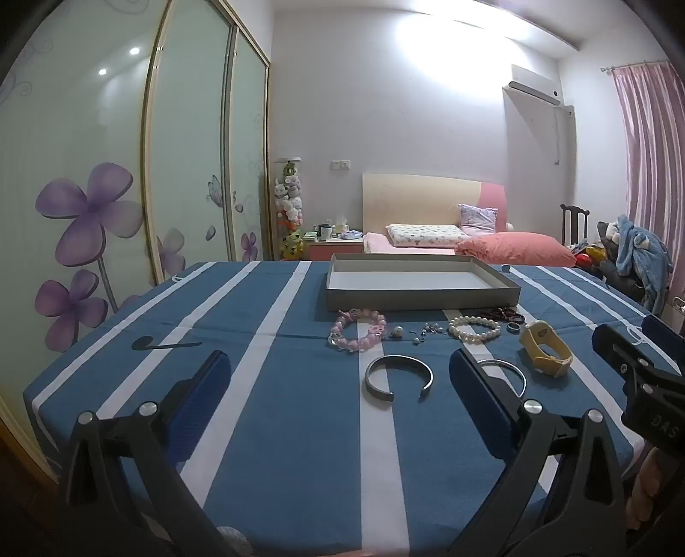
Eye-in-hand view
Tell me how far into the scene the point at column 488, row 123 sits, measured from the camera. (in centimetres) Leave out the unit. 204.5
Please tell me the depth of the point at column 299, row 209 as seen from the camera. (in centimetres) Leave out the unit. 224.9
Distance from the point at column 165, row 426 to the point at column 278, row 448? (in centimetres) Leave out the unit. 13.9
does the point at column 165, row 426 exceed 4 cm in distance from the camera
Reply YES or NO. YES.
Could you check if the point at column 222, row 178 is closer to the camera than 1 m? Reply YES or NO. NO.
